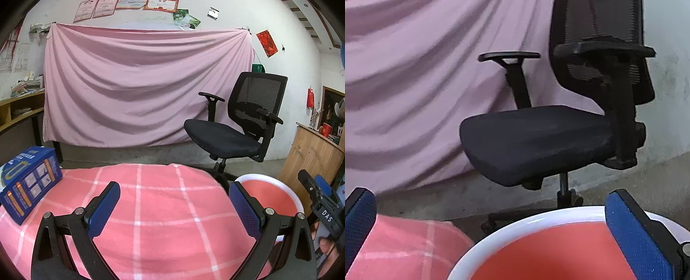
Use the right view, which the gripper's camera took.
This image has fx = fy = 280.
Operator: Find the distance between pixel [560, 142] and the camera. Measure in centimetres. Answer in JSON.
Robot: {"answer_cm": 57}
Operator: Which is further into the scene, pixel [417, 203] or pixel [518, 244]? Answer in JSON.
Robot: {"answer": "pixel [417, 203]"}
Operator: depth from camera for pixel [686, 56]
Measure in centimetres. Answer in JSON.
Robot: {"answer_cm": 138}
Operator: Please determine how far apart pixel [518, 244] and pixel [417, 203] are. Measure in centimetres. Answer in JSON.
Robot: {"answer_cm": 94}
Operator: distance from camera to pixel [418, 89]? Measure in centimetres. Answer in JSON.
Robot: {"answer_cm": 98}
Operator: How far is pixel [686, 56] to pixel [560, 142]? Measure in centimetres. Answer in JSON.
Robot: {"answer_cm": 133}
